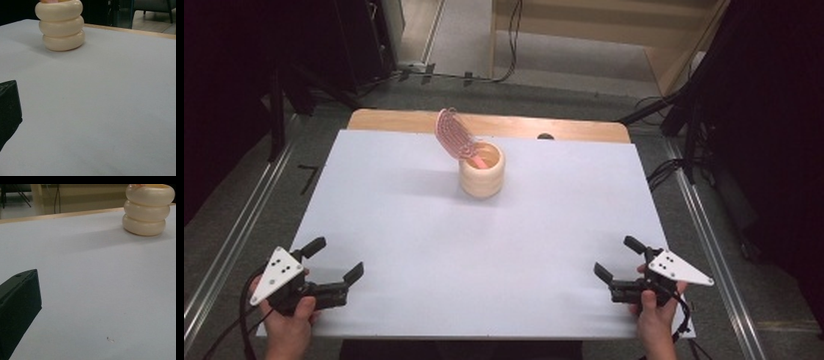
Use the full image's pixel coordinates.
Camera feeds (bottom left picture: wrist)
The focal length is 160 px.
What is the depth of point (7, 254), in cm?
27.7
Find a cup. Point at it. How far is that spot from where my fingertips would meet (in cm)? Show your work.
Where the fingertips would meet: pixel (116, 274), depth ~ 11.2 cm
Cup: pixel (146, 211), depth ~ 32.9 cm
Forward = object depth - fingertip depth = 32.9 - 11.2 = 21.7 cm
Right of the fingertips ~ 8.2 cm
Down from the fingertips ~ -12.8 cm
Distance = sqrt(forward**2 + right**2 + down**2) = sqrt(21.7**2 + 8.2**2 + (-12.8)**2) = 26.5 cm
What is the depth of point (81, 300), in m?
0.199
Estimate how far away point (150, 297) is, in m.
0.210
